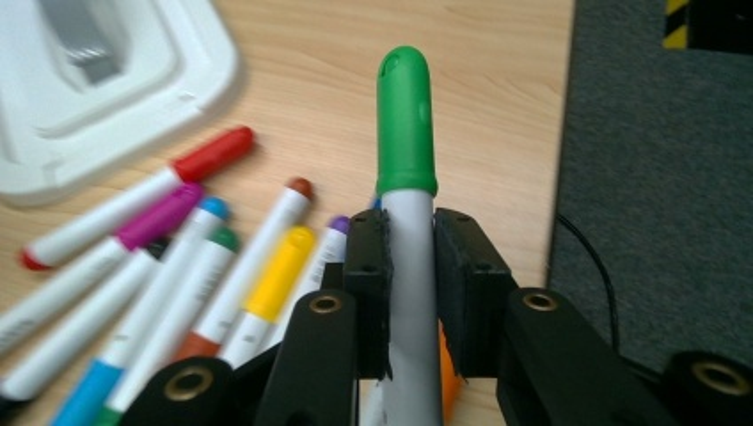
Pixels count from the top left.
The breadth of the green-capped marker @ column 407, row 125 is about 1.7 centimeters.
